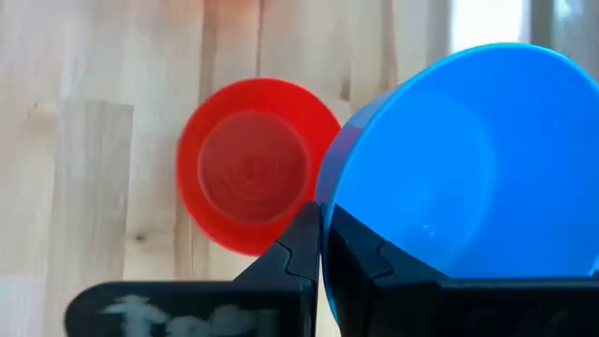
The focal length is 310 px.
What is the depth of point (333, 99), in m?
0.272
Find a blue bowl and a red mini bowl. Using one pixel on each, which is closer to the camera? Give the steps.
Blue bowl: at (460, 164), depth ≈ 14.7 cm
Red mini bowl: at (260, 131), depth ≈ 24.3 cm
Depths: 14.7 < 24.3
Closer: blue bowl
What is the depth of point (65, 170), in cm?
19.9
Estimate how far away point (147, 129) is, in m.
0.217
